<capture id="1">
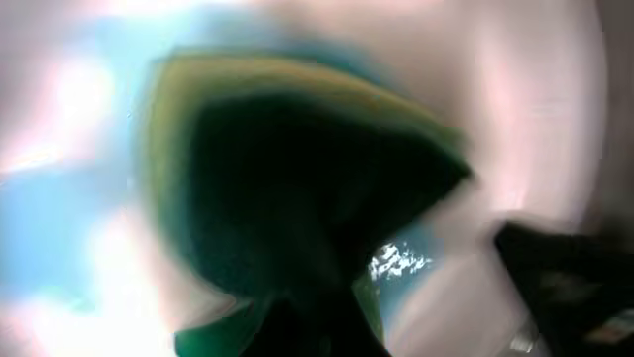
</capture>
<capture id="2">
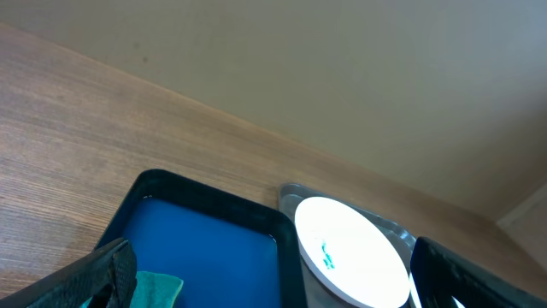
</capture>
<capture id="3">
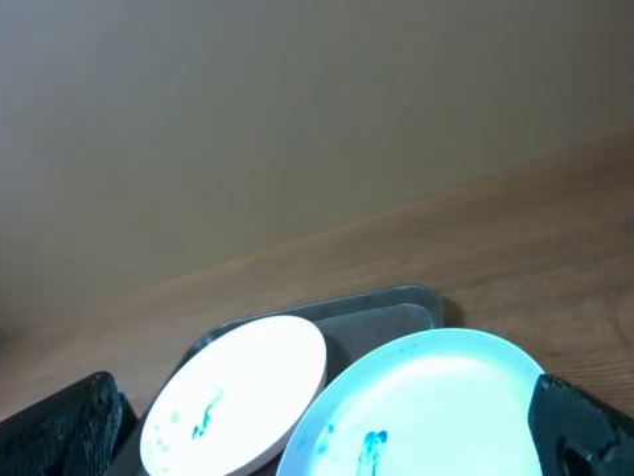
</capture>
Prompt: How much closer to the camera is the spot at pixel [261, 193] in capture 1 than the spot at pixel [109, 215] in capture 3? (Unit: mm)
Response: 637 millimetres

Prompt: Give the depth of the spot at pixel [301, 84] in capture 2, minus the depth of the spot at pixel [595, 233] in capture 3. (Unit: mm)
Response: 213 millimetres

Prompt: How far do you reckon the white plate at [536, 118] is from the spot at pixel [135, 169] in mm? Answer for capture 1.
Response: around 142 millimetres

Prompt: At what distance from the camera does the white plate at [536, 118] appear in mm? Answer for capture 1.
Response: around 126 millimetres

